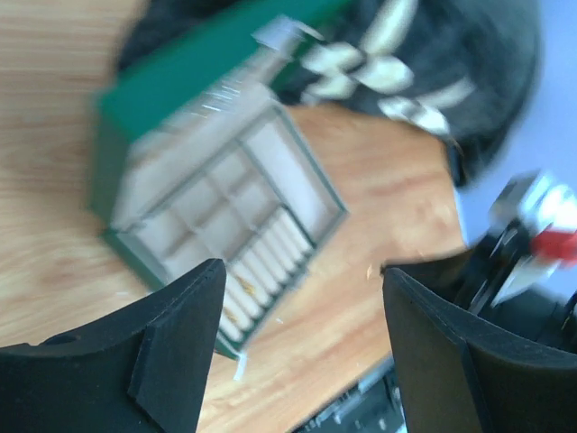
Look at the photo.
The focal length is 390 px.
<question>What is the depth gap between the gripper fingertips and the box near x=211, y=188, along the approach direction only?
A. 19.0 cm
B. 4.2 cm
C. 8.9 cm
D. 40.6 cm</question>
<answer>A. 19.0 cm</answer>
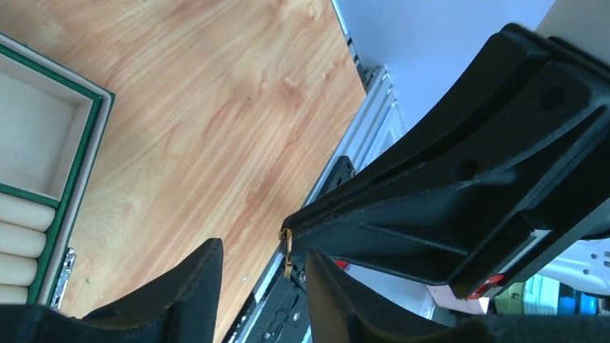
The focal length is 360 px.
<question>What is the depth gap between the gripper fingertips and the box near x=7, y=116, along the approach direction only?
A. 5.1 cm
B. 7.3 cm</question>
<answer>B. 7.3 cm</answer>
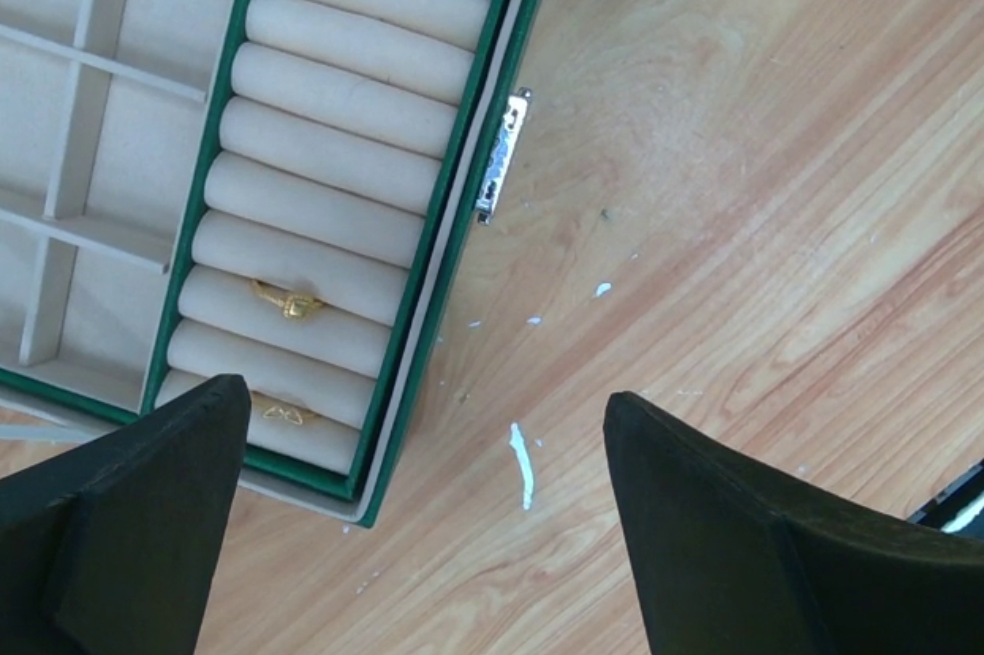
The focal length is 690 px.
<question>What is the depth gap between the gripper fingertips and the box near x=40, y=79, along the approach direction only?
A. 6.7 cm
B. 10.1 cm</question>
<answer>B. 10.1 cm</answer>
